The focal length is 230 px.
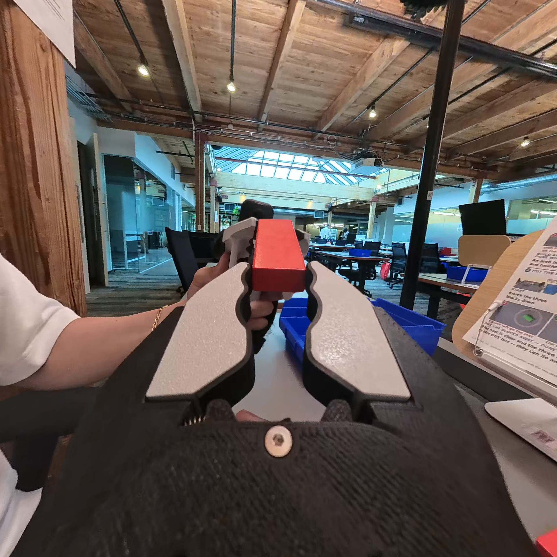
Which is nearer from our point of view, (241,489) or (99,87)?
(241,489)

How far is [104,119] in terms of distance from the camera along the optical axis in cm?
409.1

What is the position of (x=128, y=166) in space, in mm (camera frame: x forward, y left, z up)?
(4662, 3001, 2237)

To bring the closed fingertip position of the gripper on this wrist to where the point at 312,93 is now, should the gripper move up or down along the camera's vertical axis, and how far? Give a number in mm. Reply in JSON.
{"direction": "up", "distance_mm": 3204}

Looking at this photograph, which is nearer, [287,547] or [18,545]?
[287,547]

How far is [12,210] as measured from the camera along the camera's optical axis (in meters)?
0.591

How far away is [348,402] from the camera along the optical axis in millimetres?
64

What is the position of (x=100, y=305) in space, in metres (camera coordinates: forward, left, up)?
(2.970, 2.258, -0.345)

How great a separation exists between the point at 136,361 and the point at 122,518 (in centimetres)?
3.9

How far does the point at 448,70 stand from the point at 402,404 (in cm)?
114.6

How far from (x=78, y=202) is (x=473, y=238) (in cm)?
450.3

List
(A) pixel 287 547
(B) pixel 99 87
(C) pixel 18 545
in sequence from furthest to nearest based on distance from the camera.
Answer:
(B) pixel 99 87
(C) pixel 18 545
(A) pixel 287 547

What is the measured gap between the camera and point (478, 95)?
3.762 m

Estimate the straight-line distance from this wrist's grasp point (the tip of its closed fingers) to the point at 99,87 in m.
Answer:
5.710

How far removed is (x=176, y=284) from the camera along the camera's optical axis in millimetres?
4138

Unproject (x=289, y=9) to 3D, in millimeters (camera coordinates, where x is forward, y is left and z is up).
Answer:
(2524, -117, 2903)

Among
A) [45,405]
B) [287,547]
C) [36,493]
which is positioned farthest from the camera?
[45,405]

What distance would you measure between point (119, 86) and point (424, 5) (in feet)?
15.695

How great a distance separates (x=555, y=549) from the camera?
0.438 ft

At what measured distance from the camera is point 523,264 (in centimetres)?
36.9

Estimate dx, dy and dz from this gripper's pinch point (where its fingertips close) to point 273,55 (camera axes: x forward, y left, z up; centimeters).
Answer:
(310.3, 7.1, 309.6)

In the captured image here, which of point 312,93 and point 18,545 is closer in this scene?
point 18,545

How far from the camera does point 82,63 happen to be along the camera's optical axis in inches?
133.03

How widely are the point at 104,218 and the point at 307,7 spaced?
405.1cm

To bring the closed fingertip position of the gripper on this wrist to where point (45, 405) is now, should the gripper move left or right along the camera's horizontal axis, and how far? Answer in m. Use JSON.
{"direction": "left", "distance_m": 0.374}

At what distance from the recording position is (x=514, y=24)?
252.3 centimetres

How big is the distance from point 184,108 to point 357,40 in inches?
123.75
